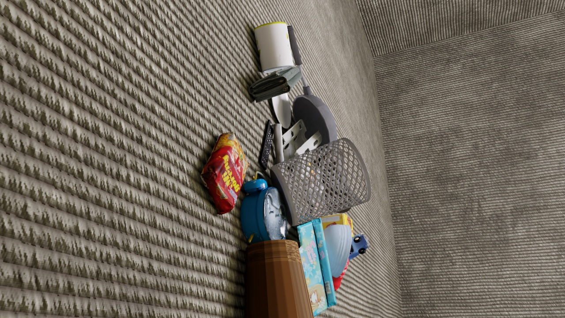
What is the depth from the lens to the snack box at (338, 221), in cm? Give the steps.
Edges: (320, 218), (353, 226)
Real size parallel to the image plane ≈ 10.7 cm
Apparent size = √((353 − 320)² + (226 − 218)²) = 34 px
Focal length ≈ 410 px
Depth = focal length × real size ÷ apparent size = 410 × 10.7 ÷ 34 = 129.0 cm
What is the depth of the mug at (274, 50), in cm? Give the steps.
Edges: (269, 22), (278, 70)
Real size parallel to the image plane ≈ 11.9 cm
Apparent size = √((278 − 269)² + (70 − 22)²) = 49 px
Depth = focal length × real size ÷ apparent size = 410 × 11.9 ÷ 49 = 99.6 cm
